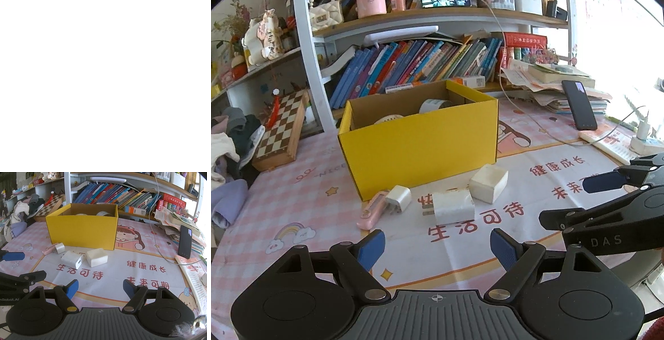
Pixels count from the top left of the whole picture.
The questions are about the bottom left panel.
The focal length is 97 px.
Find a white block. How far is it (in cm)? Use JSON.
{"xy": [97, 257], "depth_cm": 25.9}
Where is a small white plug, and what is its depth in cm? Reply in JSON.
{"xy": [59, 248], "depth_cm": 29.6}
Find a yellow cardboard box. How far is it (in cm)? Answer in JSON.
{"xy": [82, 230], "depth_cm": 28.7}
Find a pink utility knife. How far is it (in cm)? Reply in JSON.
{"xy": [49, 249], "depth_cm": 30.2}
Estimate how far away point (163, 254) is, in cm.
32.7
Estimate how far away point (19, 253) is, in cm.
15.2
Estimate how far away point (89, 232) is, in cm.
28.9
